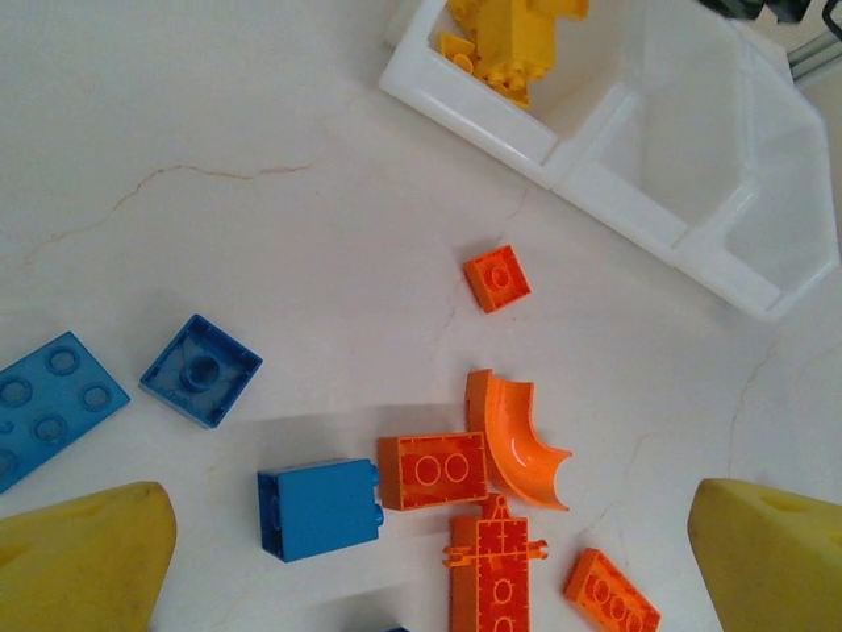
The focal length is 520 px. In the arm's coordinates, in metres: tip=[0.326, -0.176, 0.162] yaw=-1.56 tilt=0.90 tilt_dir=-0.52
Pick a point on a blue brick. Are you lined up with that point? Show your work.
Blue brick: pixel (320, 508)
Going straight down, the gripper lands at: (240, 489)
Error right in the image ~ 0.023 m
Error up in the image ~ -0.006 m
Image right, in the arm's axes = (cos(yaw), sin(yaw)) = (cos(-1.56), sin(-1.56)) = (0.011, -1.000)
Image up, in the arm's axes = (-sin(yaw), cos(yaw)) = (1.000, 0.011)
Move = error right * image right + error up * image up = 0.023 * (0.011, -1.000) + (-0.006) * (1.000, 0.011) = (-0.006, -0.023) m
New position = tip + move = (0.326, -0.176) + (-0.006, -0.023) = (0.320, -0.199) m
Length of the move = sqrt((-0.006)**2 + (-0.023)**2) = 0.024 m
Lined up (within 0.02 m)? 0.024 >= 0.02, so no
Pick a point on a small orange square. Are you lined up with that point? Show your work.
Small orange square: pixel (497, 278)
Going straight down, the gripper lands at: (240, 489)
Error right in the image ~ 0.132 m
Error up in the image ~ 0.115 m
Image right, in the arm's axes = (cos(yaw), sin(yaw)) = (cos(-1.56), sin(-1.56)) = (0.011, -1.000)
Image up, in the arm's axes = (-sin(yaw), cos(yaw)) = (1.000, 0.011)
Move = error right * image right + error up * image up = 0.132 * (0.011, -1.000) + 0.115 * (1.000, 0.011) = (0.116, -0.131) m
New position = tip + move = (0.326, -0.176) + (0.116, -0.131) = (0.442, -0.307) m
Length of the move = sqrt(0.116**2 + (-0.131)**2) = 0.175 m
Lined up (within 0.02 m)? 0.175 >= 0.02, so no
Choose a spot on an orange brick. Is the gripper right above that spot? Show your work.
Orange brick: pixel (434, 470)
Going straight down, the gripper lands at: (240, 489)
Error right in the image ~ 0.081 m
Error up in the image ~ 0.007 m
Image right, in the arm's axes = (cos(yaw), sin(yaw)) = (cos(-1.56), sin(-1.56)) = (0.011, -1.000)
Image up, in the arm's axes = (-sin(yaw), cos(yaw)) = (1.000, 0.011)
Move = error right * image right + error up * image up = 0.081 * (0.011, -1.000) + 0.007 * (1.000, 0.011) = (0.008, -0.081) m
New position = tip + move = (0.326, -0.176) + (0.008, -0.081) = (0.334, -0.257) m
Length of the move = sqrt(0.008**2 + (-0.081)**2) = 0.081 m
Lined up (within 0.02 m)? 0.081 >= 0.02, so no
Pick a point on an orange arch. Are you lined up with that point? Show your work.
Orange arch: pixel (519, 441)
Going straight down, the gripper lands at: (240, 489)
Error right in the image ~ 0.139 m
Error up in the image ~ 0.022 m
Image right, in the arm's axes = (cos(yaw), sin(yaw)) = (cos(-1.56), sin(-1.56)) = (0.011, -1.000)
Image up, in the arm's axes = (-sin(yaw), cos(yaw)) = (1.000, 0.011)
Move = error right * image right + error up * image up = 0.139 * (0.011, -1.000) + 0.022 * (1.000, 0.011) = (0.024, -0.139) m
New position = tip + move = (0.326, -0.176) + (0.024, -0.139) = (0.350, -0.315) m
Length of the move = sqrt(0.024**2 + (-0.139)**2) = 0.141 m
Lined up (within 0.02 m)? 0.141 >= 0.02, so no
